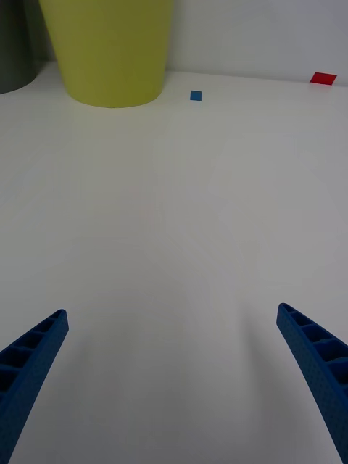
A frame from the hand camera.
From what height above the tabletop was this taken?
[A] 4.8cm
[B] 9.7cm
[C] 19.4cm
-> C
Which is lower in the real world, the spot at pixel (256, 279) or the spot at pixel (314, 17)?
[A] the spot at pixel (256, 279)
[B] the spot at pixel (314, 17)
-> A
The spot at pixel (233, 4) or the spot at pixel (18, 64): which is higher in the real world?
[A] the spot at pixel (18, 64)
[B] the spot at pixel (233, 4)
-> B
